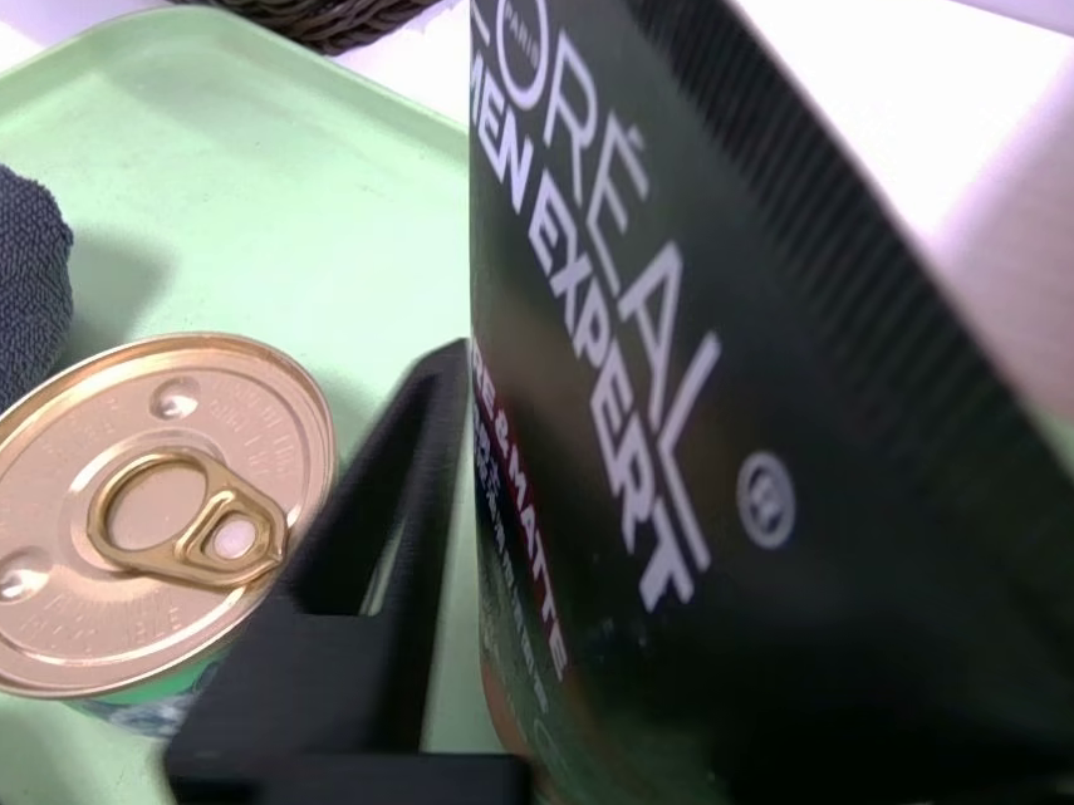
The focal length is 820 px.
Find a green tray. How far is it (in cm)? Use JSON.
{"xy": [258, 183], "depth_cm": 24.2}
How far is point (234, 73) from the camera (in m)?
0.278
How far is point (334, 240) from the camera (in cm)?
22.6
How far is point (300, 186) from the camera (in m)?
0.240
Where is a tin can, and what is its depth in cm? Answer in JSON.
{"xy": [124, 507], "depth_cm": 13.5}
